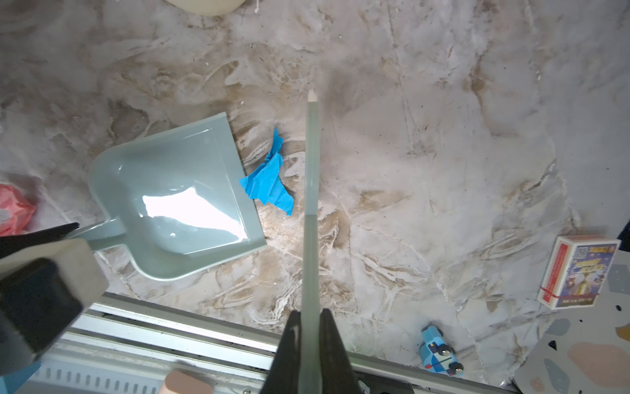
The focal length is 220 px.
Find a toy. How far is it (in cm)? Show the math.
Location: (440, 352)
Edges: (422, 363), (451, 347)
Apparent size = sqrt((451 - 422)**2 + (363 - 347)**2) = 33 px
True size ~ 4.3 cm
Depth = focal length * true size / apparent size = 220 * 4.3 / 33 = 28.7 cm
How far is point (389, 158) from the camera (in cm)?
22.9
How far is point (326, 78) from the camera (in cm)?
20.4
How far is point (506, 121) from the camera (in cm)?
22.8
